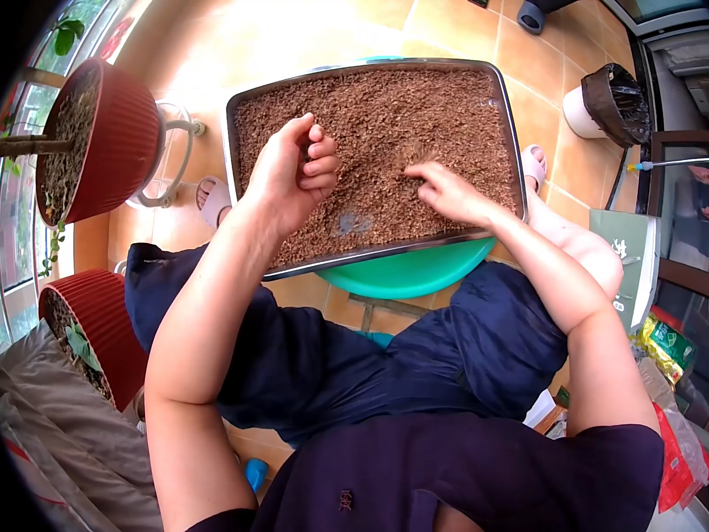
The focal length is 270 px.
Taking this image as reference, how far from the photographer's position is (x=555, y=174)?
2.256ft

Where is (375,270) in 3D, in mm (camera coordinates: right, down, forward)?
(43, 8, 556)

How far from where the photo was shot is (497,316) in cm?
39.7

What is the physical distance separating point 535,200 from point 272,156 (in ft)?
2.011

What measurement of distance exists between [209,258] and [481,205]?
1.131 feet

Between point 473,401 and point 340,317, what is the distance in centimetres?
45.2

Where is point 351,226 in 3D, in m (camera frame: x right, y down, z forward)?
(-0.007, -0.077, 0.524)

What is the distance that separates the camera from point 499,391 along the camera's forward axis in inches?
14.05

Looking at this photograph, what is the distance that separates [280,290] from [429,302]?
1.382 ft

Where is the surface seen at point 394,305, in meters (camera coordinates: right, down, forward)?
(0.107, 0.105, 0.720)

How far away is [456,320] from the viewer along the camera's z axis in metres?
0.449

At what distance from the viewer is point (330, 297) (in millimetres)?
743

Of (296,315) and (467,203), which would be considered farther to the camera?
(296,315)

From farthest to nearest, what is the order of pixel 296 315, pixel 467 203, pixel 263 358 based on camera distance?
pixel 296 315
pixel 467 203
pixel 263 358

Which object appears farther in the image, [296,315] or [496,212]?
[296,315]

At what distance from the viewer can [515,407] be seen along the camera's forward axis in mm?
361

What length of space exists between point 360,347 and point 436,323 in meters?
0.155

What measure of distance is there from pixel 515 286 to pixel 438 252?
0.610 feet

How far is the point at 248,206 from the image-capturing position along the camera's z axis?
0.224 metres

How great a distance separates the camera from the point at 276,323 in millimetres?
334

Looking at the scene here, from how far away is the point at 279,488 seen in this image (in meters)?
0.192

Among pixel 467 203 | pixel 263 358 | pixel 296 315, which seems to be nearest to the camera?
pixel 263 358
